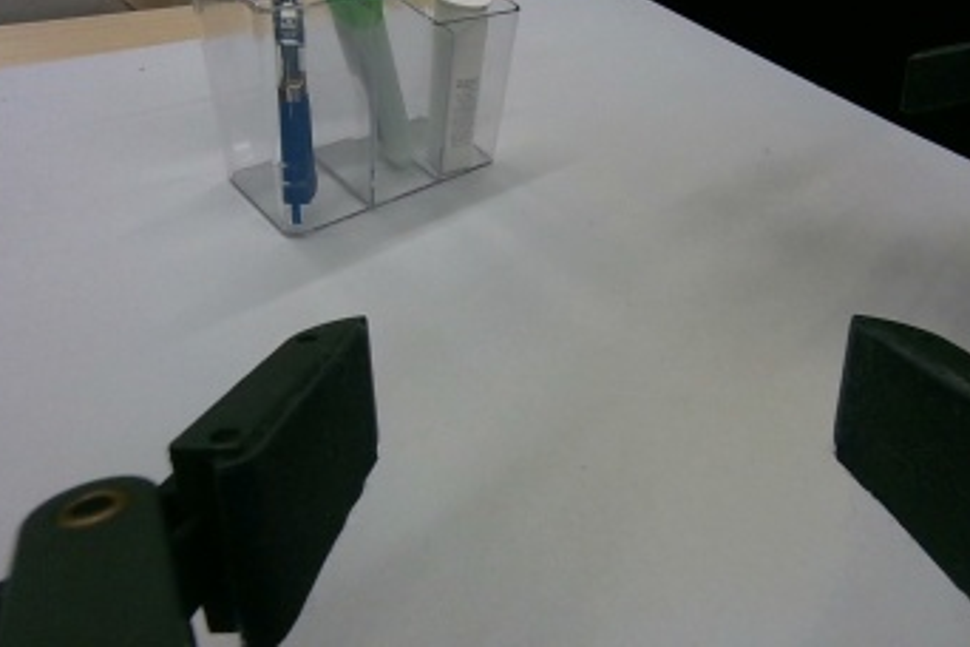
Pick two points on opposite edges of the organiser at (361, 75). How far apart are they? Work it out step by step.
Actual size ≈ 13.1 cm
Opposite edges: (214, 100), (503, 100)
Size in the image = 503 - 214 = 289 px
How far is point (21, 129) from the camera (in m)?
0.287
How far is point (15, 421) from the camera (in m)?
0.190
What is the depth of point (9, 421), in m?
0.190
